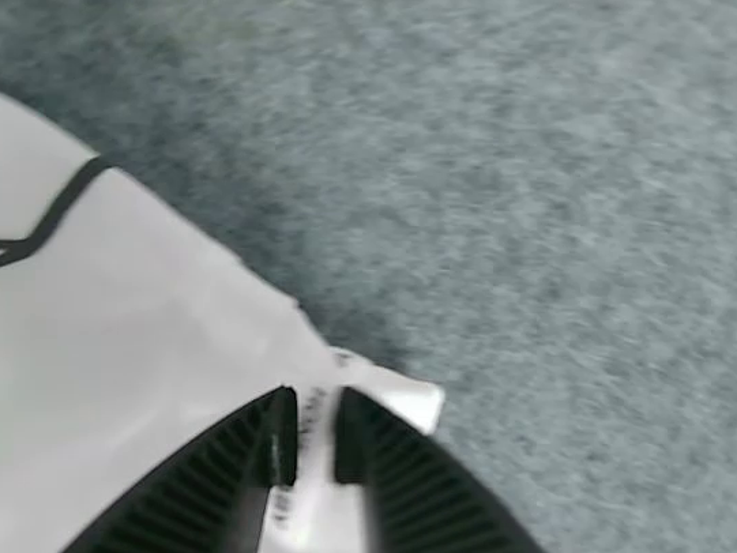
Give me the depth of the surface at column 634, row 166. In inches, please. 6.7 inches.
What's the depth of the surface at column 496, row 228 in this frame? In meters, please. 0.165 meters.
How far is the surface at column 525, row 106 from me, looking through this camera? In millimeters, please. 169 millimeters.
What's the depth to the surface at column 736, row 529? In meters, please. 0.165 meters.
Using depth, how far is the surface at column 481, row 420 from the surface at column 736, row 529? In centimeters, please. 7.4 centimeters.
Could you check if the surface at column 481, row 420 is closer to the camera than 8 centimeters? No.
